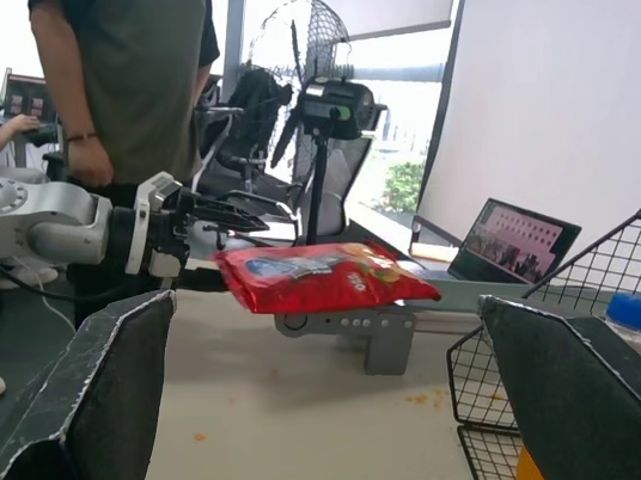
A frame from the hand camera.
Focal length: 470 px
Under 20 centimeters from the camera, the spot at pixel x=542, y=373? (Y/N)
Y
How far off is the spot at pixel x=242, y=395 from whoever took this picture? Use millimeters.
Around 404 millimeters.
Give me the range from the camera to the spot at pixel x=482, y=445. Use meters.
It's about 0.393 meters away.
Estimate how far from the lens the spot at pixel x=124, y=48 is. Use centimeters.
That's 91.9 centimeters.
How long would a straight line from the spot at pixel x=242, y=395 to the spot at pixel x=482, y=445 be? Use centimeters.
The distance is about 20.5 centimeters.
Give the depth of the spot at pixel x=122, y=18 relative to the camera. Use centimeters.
Somewhere near 90.9 centimeters.
